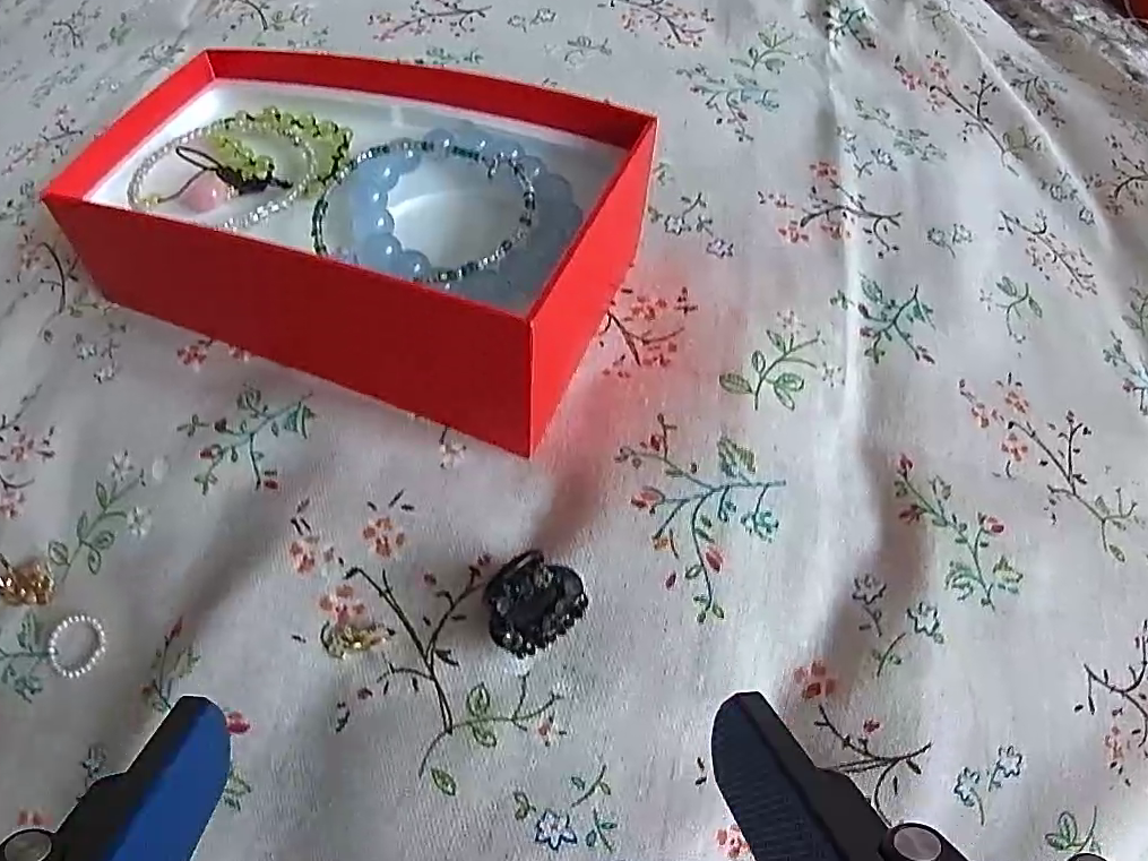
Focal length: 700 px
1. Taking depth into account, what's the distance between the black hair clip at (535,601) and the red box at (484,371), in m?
0.055 m
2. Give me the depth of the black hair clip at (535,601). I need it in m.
0.153 m
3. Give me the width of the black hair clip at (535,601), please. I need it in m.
0.023 m
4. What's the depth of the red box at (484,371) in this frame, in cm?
16.2 cm
